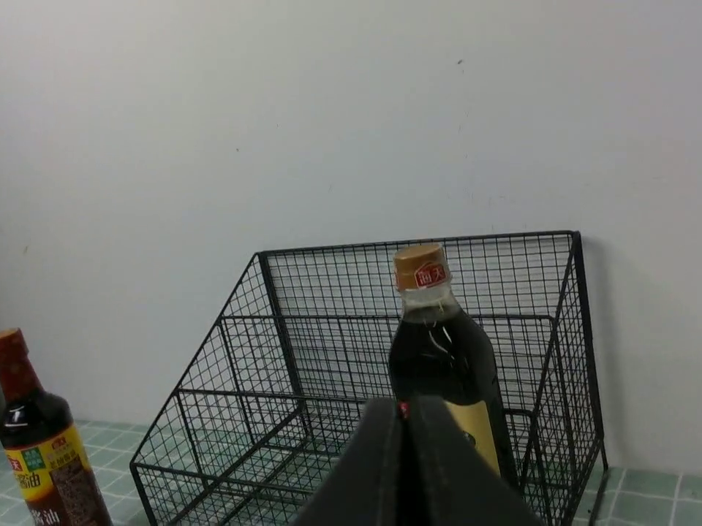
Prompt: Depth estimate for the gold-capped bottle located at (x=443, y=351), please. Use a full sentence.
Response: The range from the camera to the gold-capped bottle located at (x=443, y=351) is 0.407m.

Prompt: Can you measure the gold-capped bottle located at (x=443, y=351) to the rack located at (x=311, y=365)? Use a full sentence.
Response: A string stretched from the gold-capped bottle located at (x=443, y=351) to the rack located at (x=311, y=365) would measure 0.401m.

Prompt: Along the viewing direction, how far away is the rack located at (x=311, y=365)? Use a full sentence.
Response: The rack located at (x=311, y=365) is at a depth of 0.788m.

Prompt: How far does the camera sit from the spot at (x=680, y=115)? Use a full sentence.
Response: The spot at (x=680, y=115) is at a depth of 0.513m.

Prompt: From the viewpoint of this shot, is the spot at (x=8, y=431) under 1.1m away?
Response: yep

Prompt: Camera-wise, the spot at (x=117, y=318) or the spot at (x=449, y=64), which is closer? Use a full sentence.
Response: Depth-wise, of the spot at (x=117, y=318) and the spot at (x=449, y=64), the nearer is the spot at (x=449, y=64).

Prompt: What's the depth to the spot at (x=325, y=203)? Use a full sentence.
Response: The depth of the spot at (x=325, y=203) is 0.711m.

